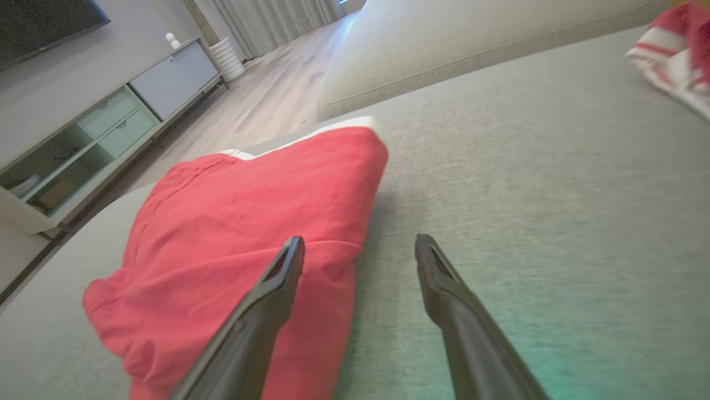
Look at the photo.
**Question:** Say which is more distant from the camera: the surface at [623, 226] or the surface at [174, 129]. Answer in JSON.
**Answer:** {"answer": "surface at [174, 129]"}

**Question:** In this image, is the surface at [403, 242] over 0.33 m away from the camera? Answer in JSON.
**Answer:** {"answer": false}

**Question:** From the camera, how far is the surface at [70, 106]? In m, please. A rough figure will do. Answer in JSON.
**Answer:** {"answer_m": 1.8}

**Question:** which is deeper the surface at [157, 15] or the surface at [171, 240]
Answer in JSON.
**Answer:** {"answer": "surface at [157, 15]"}

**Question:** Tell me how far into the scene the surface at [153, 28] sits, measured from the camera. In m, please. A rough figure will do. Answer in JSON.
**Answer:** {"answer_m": 2.3}

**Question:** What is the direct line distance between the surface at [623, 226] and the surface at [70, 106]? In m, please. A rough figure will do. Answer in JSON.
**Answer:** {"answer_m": 2.7}

